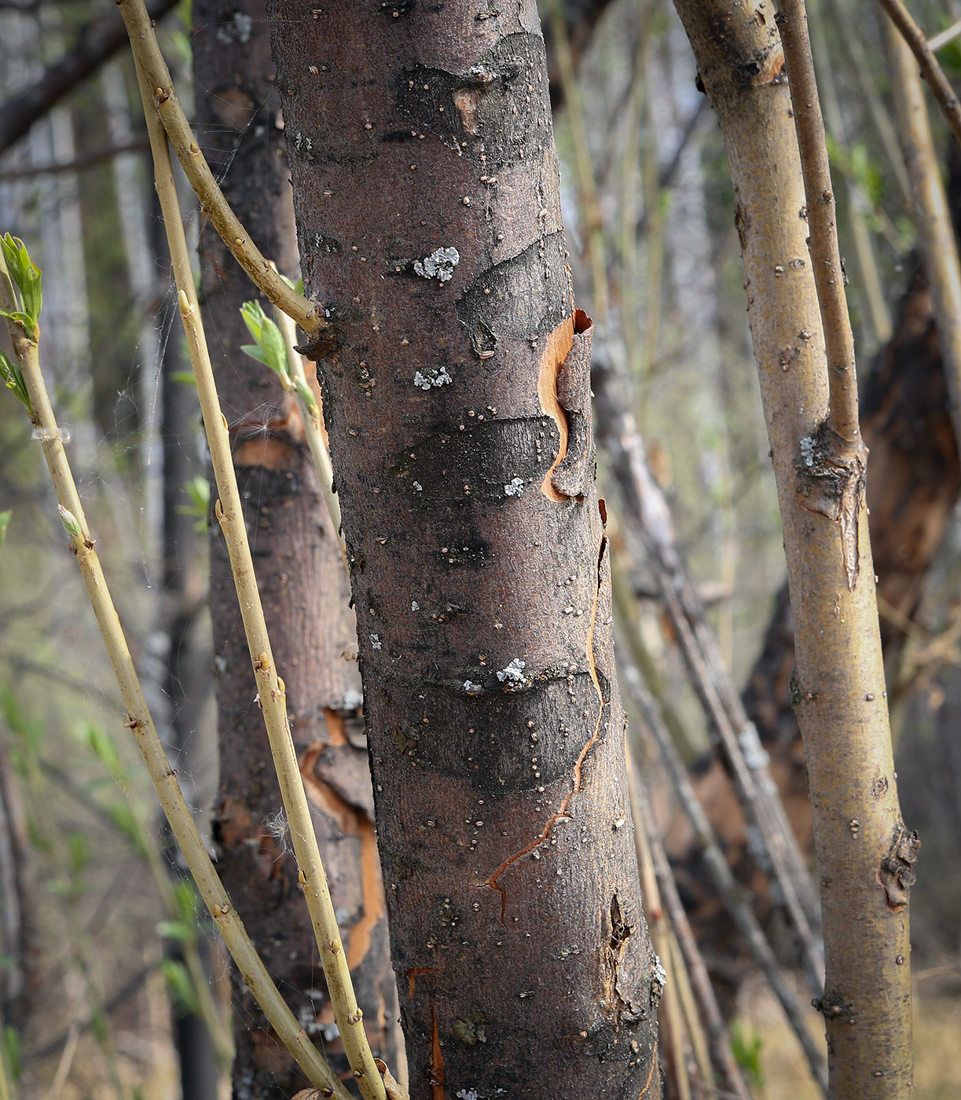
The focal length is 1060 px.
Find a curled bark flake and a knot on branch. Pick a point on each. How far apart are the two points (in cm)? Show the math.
Curled bark flake: at (575, 412), depth ≈ 30.0 cm
Knot on branch: at (834, 486), depth ≈ 32.7 cm
Gap across the image ≈ 8.4 cm
Depth gap = 32.7 − 30.0 = 2.7 cm
Total distance = √(gap across the image² + depth gap²) = √(8.4² + 2.7²) = 8.8 cm
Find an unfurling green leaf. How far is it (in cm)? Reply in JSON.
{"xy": [265, 340], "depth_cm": 34.6}
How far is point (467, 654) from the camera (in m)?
0.291
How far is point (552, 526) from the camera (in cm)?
29.5
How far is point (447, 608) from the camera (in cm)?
29.1
